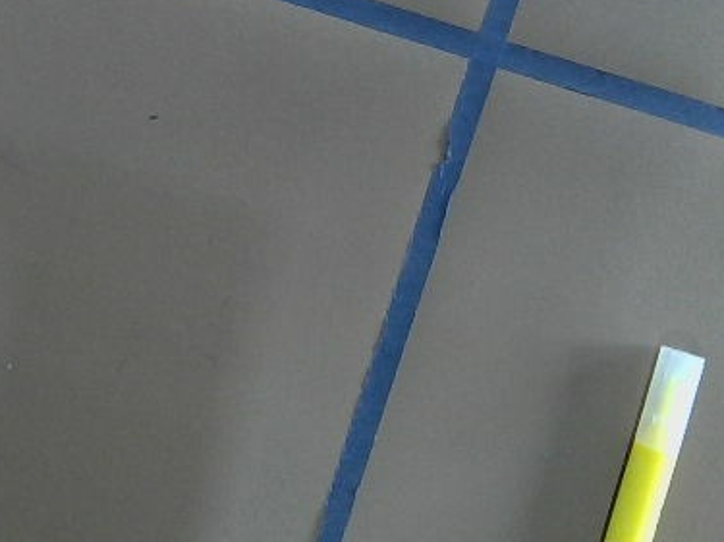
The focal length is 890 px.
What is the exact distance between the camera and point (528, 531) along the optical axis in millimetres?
342

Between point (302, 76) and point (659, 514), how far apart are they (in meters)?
0.21

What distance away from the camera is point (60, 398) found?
1.087 ft

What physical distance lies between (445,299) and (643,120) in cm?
9.7

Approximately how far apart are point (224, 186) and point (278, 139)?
0.086 ft

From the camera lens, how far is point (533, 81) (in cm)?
32.7

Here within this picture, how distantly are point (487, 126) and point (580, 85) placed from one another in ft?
0.12

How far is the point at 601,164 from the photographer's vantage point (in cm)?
33.0

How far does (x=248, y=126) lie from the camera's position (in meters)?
0.33

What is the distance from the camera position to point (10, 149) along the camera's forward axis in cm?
32.3

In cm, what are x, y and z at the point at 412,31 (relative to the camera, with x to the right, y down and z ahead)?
(1.8, -8.7, 32.3)

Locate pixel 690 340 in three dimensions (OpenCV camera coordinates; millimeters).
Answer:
(119, 25, 337)

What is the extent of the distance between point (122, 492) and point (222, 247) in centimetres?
10.0

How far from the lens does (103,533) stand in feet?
1.10

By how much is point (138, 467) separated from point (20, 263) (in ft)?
0.29

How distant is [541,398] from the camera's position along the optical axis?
1.107 feet

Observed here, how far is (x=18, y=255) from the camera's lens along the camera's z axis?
326 mm

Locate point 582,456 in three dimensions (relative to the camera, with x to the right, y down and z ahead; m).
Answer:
(0.080, 0.068, 0.340)
